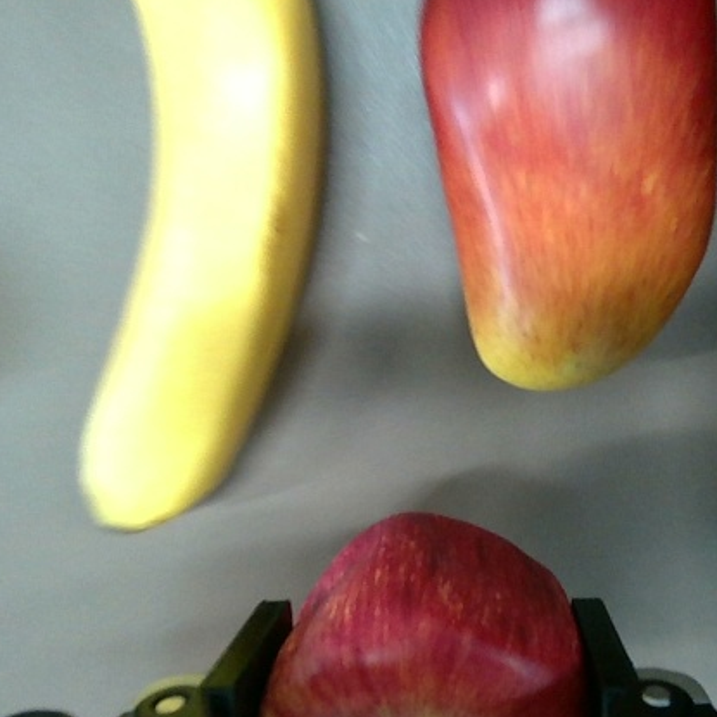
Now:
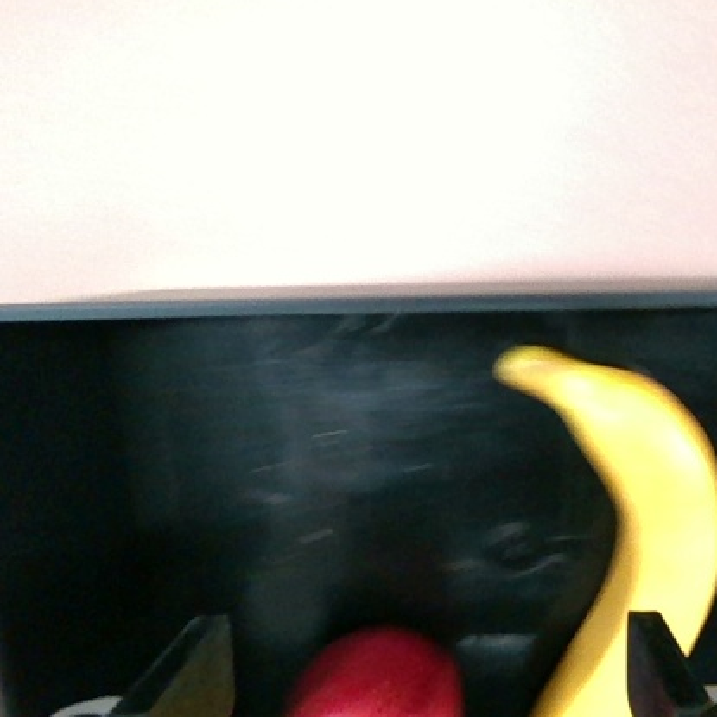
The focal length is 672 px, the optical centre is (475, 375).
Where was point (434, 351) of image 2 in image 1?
out of view
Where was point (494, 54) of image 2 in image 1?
out of view
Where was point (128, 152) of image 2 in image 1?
out of view
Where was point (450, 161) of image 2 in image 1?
out of view
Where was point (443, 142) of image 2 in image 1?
out of view
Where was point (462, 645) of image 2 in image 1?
out of view
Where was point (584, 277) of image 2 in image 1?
out of view
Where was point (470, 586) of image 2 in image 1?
out of view
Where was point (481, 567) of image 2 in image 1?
out of view
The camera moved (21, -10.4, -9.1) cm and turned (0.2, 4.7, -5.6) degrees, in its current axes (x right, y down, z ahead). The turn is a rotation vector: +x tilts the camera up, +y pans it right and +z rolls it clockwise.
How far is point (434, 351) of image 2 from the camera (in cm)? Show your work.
Same point in image 1: out of view, so can't triangulate
Estimated depth ≈ 26.2 cm
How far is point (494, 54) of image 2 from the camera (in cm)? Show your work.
Same point in image 1: out of view, so can't triangulate
Estimated depth ≈ 23.5 cm
